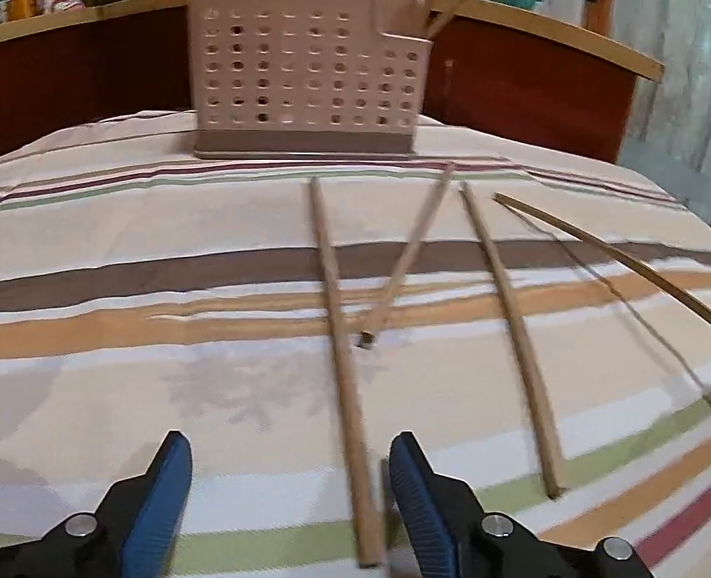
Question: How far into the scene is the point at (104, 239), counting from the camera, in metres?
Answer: 0.212

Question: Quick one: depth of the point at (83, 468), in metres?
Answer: 0.106

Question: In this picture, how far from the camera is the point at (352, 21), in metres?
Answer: 0.275

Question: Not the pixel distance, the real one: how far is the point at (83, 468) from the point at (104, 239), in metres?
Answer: 0.148

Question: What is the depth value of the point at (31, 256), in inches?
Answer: 7.6

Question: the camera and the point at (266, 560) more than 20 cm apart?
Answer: No.

